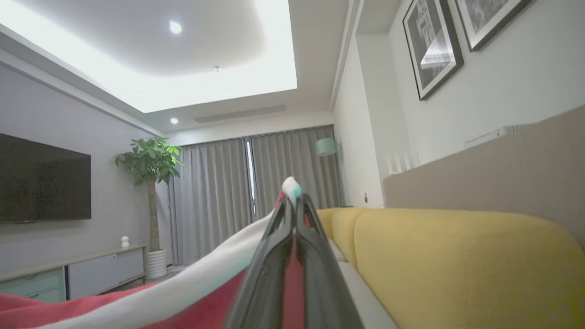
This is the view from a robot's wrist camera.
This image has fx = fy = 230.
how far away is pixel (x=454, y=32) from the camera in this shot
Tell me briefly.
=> About 1.11 m from the camera.
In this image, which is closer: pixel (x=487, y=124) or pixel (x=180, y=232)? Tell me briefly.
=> Pretty sure it's pixel (x=487, y=124).
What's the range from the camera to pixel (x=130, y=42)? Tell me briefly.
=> Roughly 2.03 m from the viewpoint.
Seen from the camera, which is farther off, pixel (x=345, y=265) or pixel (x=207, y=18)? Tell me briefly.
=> Pixel (x=207, y=18) is farther.
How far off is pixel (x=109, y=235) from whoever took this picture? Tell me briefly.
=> About 2.60 m from the camera.
